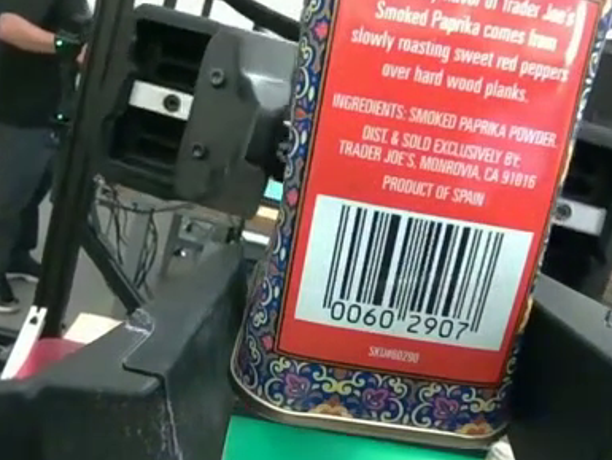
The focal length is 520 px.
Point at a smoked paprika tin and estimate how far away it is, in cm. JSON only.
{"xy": [433, 158], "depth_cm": 6.8}
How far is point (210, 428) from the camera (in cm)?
7.8
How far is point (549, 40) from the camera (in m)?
0.065
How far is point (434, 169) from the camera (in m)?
0.069
